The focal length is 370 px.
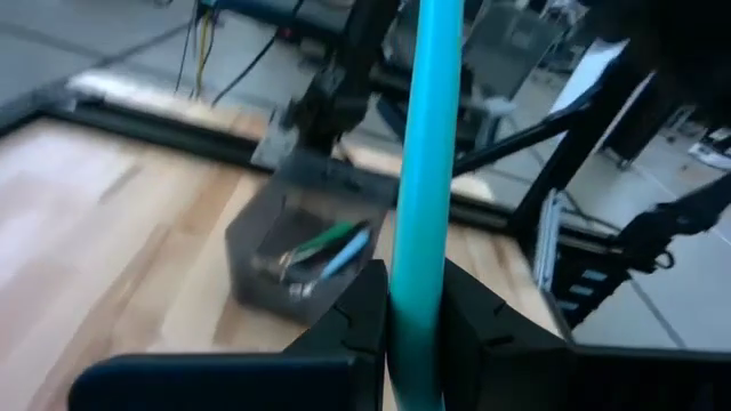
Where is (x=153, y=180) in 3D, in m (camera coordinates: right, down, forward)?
(-0.275, -0.036, 0.469)

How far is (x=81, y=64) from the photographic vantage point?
7.937ft

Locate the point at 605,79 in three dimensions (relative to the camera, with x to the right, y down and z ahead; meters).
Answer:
(0.304, -0.166, 0.470)

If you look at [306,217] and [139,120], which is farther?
[139,120]

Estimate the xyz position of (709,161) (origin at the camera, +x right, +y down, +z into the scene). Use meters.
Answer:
(4.110, -0.570, 4.410)

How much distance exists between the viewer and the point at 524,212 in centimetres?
60.0

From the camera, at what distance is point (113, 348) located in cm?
29.7

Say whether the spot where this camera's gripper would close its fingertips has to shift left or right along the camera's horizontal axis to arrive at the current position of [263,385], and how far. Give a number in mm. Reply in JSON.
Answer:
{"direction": "left", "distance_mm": 20}

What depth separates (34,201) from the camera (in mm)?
387

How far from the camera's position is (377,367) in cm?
6.1

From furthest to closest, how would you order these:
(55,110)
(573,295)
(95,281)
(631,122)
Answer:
(631,122), (573,295), (55,110), (95,281)

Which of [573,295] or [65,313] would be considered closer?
[65,313]

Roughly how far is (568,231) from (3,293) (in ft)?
2.49

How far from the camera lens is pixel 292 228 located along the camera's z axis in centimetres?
47.5

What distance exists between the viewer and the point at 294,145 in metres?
0.59

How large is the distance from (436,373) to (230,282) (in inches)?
13.31

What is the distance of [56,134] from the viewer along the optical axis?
0.48 meters

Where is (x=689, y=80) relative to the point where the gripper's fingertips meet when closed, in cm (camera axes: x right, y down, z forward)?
(12.7, -7.4, 4.7)

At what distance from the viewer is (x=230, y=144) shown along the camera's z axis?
56.3 cm

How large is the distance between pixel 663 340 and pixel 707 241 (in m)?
1.99

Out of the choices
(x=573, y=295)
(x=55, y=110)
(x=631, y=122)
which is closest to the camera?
(x=55, y=110)

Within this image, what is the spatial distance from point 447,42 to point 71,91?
2.151 feet

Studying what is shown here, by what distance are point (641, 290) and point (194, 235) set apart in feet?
8.78

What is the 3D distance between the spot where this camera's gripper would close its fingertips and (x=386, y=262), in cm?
37.9

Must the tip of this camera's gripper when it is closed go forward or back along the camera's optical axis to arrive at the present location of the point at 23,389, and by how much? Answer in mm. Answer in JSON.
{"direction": "forward", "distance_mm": 149}

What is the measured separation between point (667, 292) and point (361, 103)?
2733 millimetres

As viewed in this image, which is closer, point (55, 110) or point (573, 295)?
point (55, 110)
